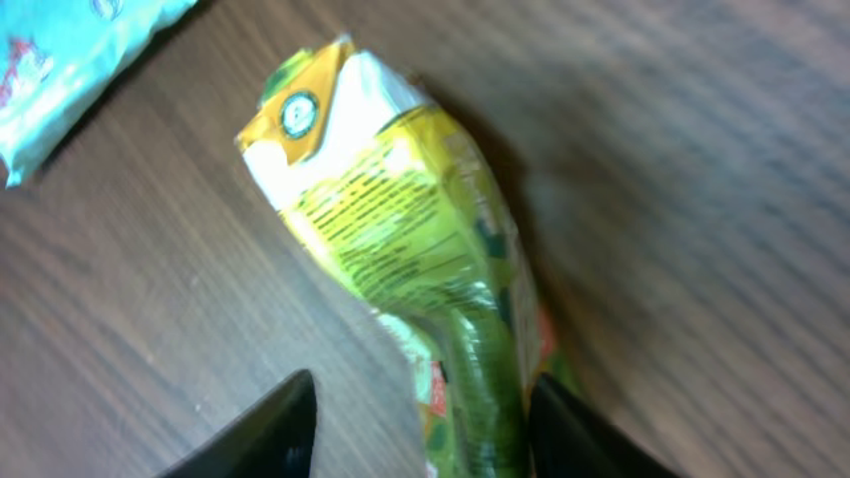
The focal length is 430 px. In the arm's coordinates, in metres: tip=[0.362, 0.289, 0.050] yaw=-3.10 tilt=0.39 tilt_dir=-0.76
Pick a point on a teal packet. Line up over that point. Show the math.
Teal packet: pixel (72, 40)
Going straight down, the gripper lands at: (466, 313)
Gap right in the image ~ -0.143 m
Gap up in the image ~ 0.096 m
Image right, in the arm's axes = (cos(yaw), sin(yaw)) = (cos(-3.10), sin(-3.10)) = (-0.999, -0.042)
Image up, in the arm's axes = (-sin(yaw), cos(yaw)) = (0.042, -0.999)
Move = gap right * image right + gap up * image up = -0.143 * (-0.999, -0.042) + 0.096 * (0.042, -0.999) = (0.147, -0.090) m
New position = tip + move = (0.362, 0.289) + (0.147, -0.090) = (0.509, 0.199) m
Distance to move = sqrt(0.147**2 + (-0.090)**2) = 0.172 m
Lined up to begin with (within 0.02 m)? 0.172 >= 0.02, so no
